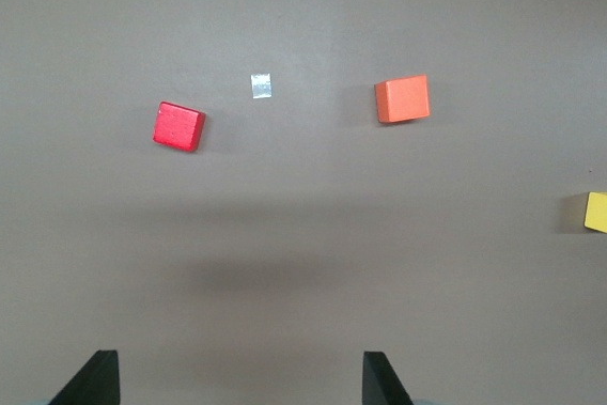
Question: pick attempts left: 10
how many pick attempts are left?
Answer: 10 attempts

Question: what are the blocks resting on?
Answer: a plain grey surface

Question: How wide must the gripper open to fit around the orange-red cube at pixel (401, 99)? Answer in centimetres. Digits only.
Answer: 6.3

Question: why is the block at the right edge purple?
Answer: it's not purple, it's yellow

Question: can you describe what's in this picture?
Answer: a grey surface seen from above with a red block, an orange block, part of a yellow block and a small shiny silver square, plus two dark gripper fingers at the bottom edge.

